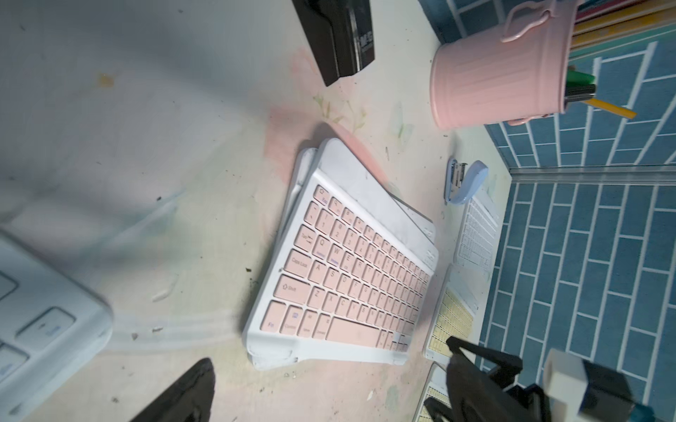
How far back from the lens is the surface at <564, 211>?

I'd say 627 mm.

Can you tell how far the surface at <224, 209> is from the camera?

134 mm, roughly.

Which is further into the scene, the surface at <320, 69> or the surface at <465, 18>?

The surface at <465, 18> is the more distant one.

What's the range from the camera to the surface at <442, 92>?

It's roughly 268 mm from the lens.

Estimate the distance between the camera and the surface at <495, 222>.

It's roughly 571 mm from the lens.

What depth does the camera see the surface at <449, 94> at?

Depth: 265 mm.

